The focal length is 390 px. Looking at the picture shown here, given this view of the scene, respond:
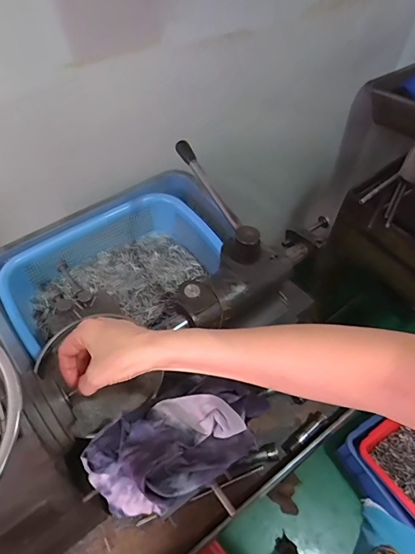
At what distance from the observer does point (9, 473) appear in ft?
1.12

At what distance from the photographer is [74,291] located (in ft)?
1.86

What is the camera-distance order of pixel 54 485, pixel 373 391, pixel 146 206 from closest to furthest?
pixel 373 391, pixel 54 485, pixel 146 206

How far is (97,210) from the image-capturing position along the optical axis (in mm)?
709

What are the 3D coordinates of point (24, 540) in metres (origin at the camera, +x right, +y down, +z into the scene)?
(-0.196, 0.283, 0.421)

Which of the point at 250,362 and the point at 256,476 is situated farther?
the point at 256,476

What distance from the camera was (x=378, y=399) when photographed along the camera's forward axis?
0.31 m

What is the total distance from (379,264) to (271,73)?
1.879 feet

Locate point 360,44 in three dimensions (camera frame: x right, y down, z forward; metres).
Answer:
(0.396, -0.603, 1.017)

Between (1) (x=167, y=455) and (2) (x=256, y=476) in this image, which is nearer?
(1) (x=167, y=455)

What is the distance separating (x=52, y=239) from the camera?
2.200 ft

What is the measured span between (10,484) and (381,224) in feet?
2.59

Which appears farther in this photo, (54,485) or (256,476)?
(256,476)

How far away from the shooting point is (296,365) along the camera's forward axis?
325mm

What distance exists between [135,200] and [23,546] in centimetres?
52.8

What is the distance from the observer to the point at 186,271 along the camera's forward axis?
28.19 inches

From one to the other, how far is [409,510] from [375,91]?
1.10 meters

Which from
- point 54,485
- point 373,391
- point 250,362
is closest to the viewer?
point 373,391

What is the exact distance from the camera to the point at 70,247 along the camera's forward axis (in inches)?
27.43

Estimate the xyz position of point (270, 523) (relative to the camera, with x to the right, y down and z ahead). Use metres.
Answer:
(0.180, 0.697, 1.112)

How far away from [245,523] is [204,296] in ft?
3.10

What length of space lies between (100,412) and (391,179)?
859mm

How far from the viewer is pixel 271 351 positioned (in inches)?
13.04
